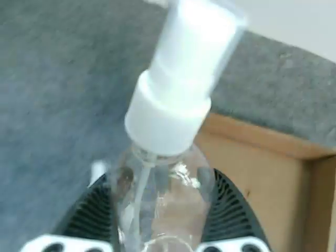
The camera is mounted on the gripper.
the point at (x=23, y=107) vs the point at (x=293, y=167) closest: the point at (x=293, y=167)
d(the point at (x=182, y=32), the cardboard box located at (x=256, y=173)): 23.6 centimeters
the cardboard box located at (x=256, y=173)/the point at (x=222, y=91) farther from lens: the point at (x=222, y=91)
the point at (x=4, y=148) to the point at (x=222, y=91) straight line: 28.1 centimeters
